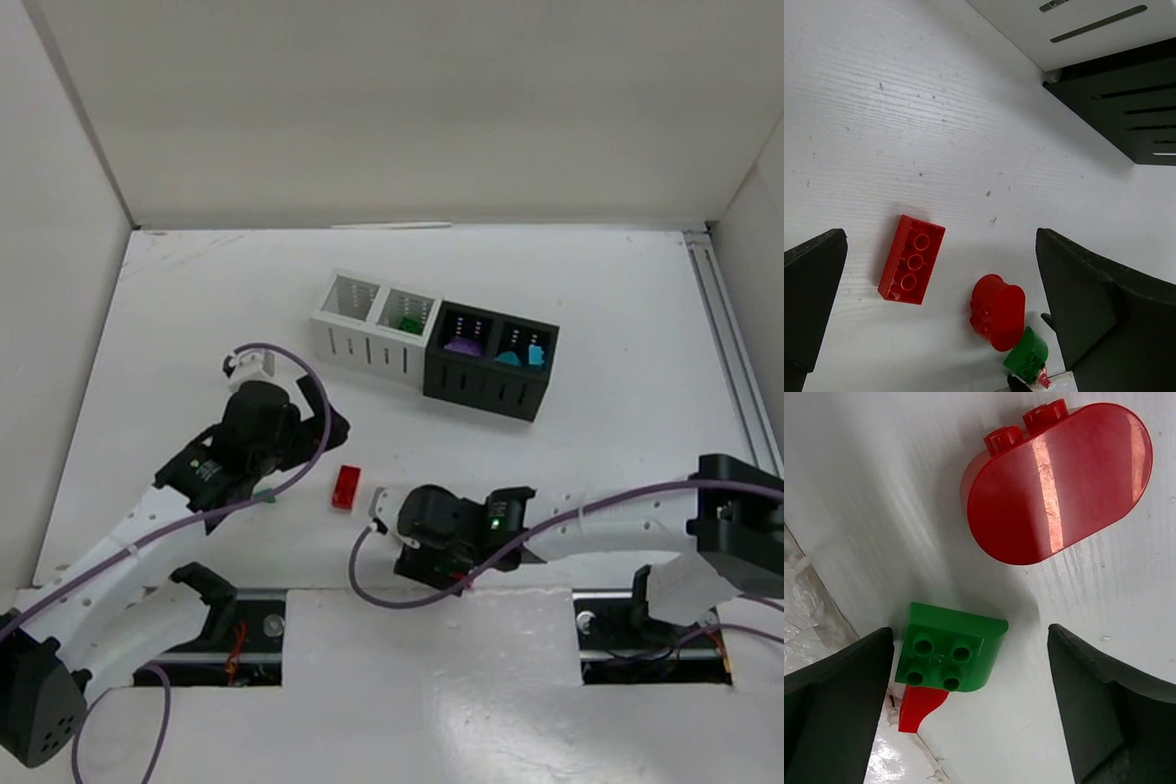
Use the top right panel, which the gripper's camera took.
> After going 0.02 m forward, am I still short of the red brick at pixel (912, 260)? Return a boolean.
True
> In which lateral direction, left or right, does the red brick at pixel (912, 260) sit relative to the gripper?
left
